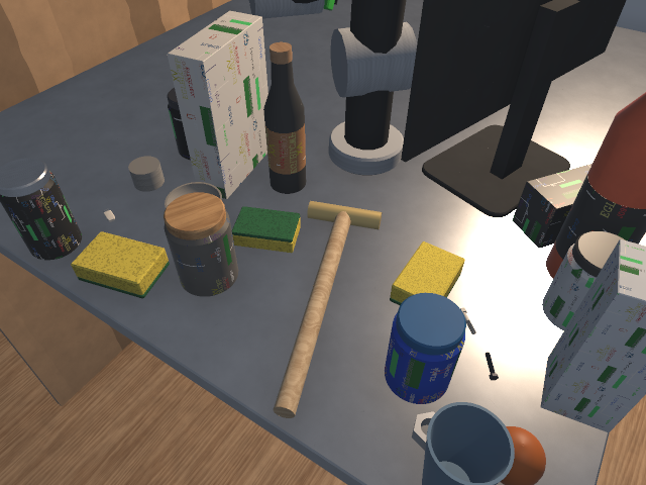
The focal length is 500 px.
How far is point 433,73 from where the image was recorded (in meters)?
0.584

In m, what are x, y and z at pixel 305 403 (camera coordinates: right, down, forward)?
(-0.020, 0.181, 0.564)

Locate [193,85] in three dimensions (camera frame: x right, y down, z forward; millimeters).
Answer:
(-174, -211, 674)

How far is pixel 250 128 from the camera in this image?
0.811 metres

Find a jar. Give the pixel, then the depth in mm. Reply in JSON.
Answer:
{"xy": [38, 208], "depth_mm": 646}

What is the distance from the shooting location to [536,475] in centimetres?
47.0

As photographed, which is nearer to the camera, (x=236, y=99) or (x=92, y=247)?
(x=92, y=247)

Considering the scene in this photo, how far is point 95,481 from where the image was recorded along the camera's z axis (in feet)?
4.335

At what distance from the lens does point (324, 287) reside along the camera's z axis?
2.131ft

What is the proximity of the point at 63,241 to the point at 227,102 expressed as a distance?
0.302m

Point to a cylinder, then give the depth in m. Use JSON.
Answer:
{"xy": [146, 173], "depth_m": 0.797}

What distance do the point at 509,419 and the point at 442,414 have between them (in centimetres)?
14.5

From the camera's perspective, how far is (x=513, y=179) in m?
0.831

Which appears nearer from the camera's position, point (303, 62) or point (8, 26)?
point (8, 26)

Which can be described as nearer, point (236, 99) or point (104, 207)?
point (236, 99)

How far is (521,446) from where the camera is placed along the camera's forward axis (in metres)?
0.474

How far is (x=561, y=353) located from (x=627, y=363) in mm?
83

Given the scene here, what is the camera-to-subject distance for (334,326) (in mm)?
636

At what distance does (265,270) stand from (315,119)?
39.3 centimetres
